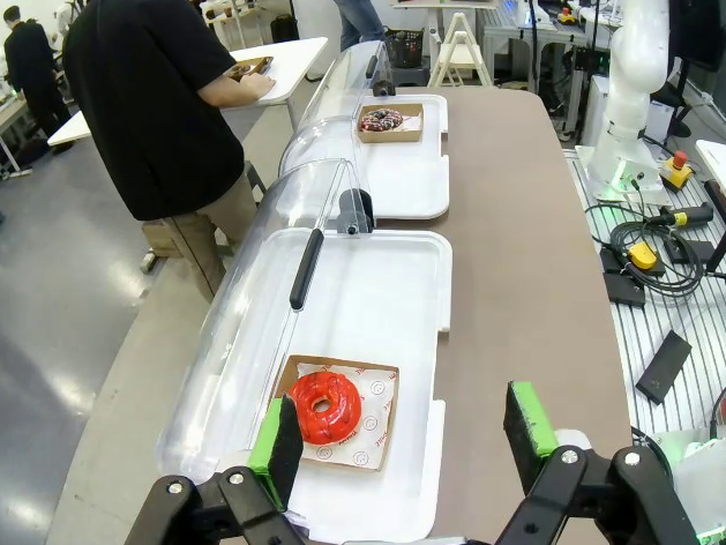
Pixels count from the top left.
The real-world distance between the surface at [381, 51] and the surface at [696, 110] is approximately 323.1 centimeters.
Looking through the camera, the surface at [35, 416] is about 150.8 centimeters away.
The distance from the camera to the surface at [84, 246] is 229.0 centimeters.
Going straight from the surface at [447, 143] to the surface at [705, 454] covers 76.2 centimeters.
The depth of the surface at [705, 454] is 41.2 centimeters.
